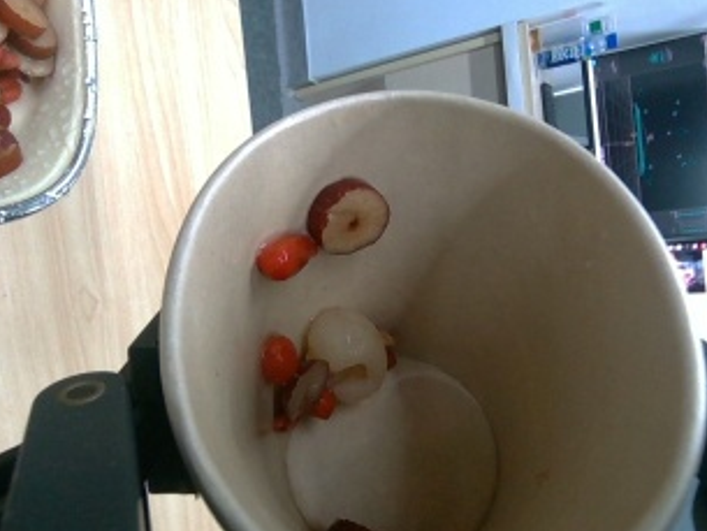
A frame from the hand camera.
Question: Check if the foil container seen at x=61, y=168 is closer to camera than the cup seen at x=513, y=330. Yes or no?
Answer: No

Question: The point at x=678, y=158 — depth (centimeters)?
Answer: Around 151.7 centimeters

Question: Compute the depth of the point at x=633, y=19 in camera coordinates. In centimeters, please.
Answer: Around 132.2 centimeters

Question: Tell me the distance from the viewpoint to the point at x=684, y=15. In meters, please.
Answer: Around 1.329 meters

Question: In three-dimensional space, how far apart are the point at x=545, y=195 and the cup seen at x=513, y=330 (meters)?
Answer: Around 0.039 meters

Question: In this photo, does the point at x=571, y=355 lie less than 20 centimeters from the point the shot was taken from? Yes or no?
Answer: Yes

